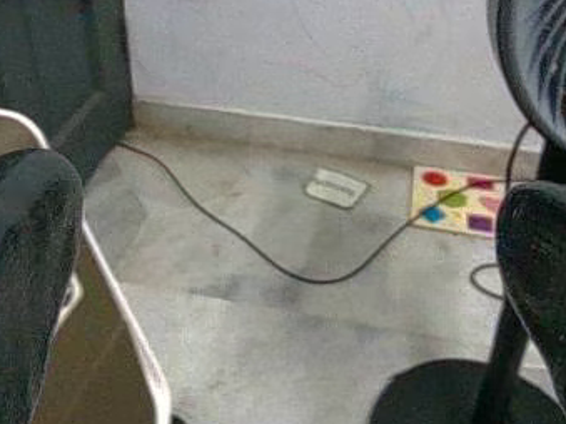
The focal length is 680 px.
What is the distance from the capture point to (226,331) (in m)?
1.078

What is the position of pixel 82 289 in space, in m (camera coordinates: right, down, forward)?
(-0.093, 0.036, 0.312)

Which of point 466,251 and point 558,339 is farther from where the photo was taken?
point 466,251

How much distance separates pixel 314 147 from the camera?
4.704ft

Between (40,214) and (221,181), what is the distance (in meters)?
1.289

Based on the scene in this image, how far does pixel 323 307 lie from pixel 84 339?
0.827 metres

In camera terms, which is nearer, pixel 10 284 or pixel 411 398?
pixel 10 284

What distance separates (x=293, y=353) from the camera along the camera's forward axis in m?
1.048

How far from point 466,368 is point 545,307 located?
0.964 meters

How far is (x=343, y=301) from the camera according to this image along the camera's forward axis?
3.704ft

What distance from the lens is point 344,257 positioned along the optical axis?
1.207 m

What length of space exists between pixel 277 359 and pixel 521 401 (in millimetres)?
346

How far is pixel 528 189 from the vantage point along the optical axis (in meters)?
0.101

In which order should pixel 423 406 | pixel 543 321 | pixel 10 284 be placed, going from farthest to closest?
pixel 423 406
pixel 543 321
pixel 10 284

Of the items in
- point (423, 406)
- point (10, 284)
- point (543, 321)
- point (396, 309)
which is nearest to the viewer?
point (10, 284)

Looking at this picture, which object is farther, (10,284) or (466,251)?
(466,251)

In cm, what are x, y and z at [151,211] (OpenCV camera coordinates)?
(-25.6, -0.1, 129.1)

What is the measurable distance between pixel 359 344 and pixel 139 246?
0.431 meters

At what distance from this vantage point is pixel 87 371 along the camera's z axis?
315mm

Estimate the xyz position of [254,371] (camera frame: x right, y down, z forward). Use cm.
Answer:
(-4.4, 23.6, 102.2)

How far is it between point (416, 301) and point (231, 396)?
34.6 cm

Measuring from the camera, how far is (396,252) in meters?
1.217

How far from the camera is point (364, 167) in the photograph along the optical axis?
1404 mm
